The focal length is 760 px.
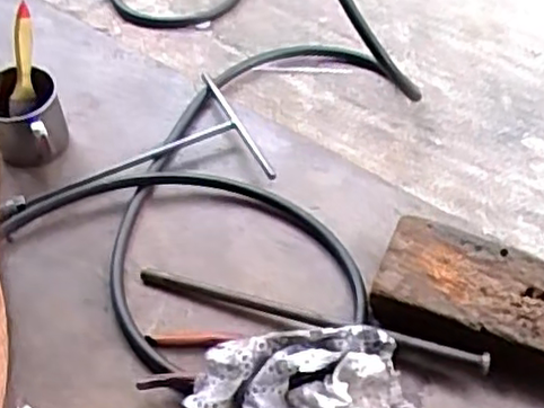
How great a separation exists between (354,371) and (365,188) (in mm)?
259

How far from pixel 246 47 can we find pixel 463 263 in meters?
0.442

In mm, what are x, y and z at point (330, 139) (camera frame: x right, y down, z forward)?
(68, -75, 893)

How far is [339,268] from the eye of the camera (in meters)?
0.756

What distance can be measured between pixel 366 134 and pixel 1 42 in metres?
0.526

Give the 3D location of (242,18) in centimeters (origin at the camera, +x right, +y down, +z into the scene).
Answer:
(-4.1, -25.1, 104.0)

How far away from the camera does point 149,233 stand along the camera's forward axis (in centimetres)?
80.5

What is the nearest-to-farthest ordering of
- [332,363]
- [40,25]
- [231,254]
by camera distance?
[332,363] → [231,254] → [40,25]

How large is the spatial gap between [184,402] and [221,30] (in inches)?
21.53

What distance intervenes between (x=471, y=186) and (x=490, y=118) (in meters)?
0.131

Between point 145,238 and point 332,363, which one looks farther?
point 145,238

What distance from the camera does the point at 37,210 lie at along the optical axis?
798mm

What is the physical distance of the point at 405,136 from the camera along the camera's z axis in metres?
0.911

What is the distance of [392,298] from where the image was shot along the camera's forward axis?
69.4cm

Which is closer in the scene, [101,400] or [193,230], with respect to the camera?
[101,400]

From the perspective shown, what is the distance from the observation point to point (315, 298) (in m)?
0.730

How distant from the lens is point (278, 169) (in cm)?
86.1

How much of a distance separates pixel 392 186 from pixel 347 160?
0.060 metres

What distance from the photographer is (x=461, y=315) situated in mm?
677

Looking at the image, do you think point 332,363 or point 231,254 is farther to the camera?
point 231,254

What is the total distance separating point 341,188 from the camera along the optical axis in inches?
33.28

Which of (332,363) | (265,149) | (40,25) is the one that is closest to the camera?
(332,363)

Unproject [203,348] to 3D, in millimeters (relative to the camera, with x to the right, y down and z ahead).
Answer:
(-63, 133, 691)
